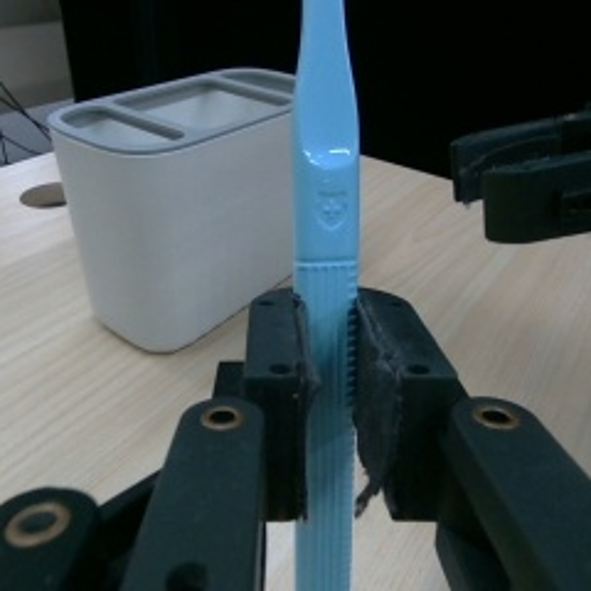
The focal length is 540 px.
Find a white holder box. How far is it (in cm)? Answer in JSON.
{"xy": [173, 151], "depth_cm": 21.8}
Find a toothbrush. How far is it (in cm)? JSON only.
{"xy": [323, 141], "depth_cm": 8.2}
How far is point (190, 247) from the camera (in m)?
0.252
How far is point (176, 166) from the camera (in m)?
0.222
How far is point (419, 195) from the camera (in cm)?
46.1
